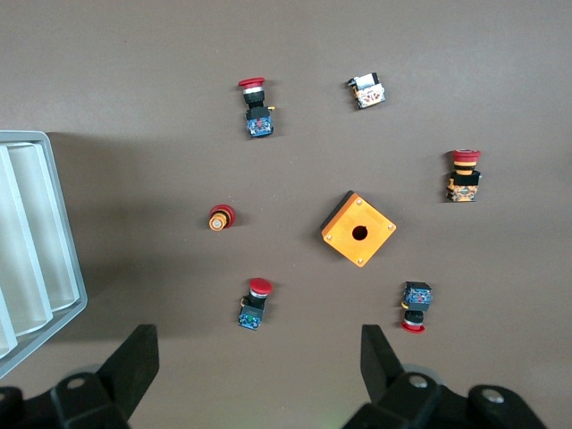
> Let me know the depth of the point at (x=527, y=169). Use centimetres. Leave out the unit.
52.5
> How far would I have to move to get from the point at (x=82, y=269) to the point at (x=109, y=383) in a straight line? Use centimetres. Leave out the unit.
53.4
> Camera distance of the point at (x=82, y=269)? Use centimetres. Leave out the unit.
56.6
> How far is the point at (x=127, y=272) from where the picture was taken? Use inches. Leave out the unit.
22.3
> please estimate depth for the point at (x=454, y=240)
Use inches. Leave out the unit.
21.8
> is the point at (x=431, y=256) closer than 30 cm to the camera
No
